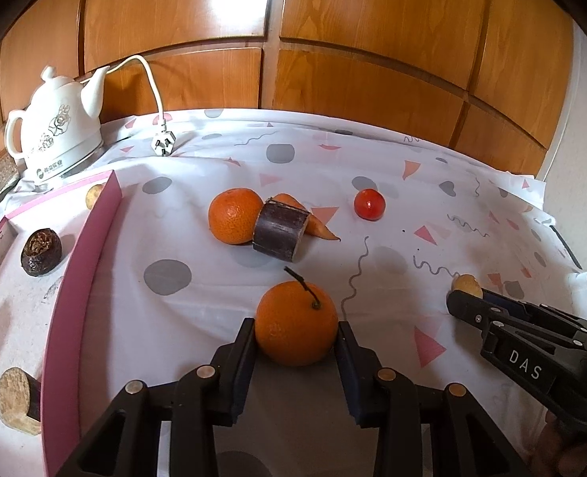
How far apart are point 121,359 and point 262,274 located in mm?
97

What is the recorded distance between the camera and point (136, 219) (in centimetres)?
16.9

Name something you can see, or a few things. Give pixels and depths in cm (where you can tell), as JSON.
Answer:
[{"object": "red tomato", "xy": [369, 204], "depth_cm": 20.3}, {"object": "pink tray", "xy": [79, 287]}, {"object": "small tan fruit", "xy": [94, 195]}, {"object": "white kettle", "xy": [57, 133]}, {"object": "carrot", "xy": [316, 223], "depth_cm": 18.1}, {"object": "dark round fruit", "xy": [41, 251]}]

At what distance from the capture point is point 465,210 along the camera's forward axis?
266 mm

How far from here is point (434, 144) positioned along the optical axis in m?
0.39

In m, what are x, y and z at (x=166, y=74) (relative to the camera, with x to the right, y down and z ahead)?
(-0.215, -0.289, 0.308)

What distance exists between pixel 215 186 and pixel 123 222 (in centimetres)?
8.9

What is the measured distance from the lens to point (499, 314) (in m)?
0.10

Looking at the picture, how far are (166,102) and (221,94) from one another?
0.336 feet

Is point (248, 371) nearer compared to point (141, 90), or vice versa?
point (248, 371)

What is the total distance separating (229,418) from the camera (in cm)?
5.7

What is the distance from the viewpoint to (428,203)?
0.26m

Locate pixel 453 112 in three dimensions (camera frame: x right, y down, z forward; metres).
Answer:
(0.313, -0.261, 0.359)

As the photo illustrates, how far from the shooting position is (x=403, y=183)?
278 millimetres

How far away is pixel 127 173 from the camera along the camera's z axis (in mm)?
215

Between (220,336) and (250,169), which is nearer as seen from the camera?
(220,336)

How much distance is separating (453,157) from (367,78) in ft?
0.75

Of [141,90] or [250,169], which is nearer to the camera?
[250,169]
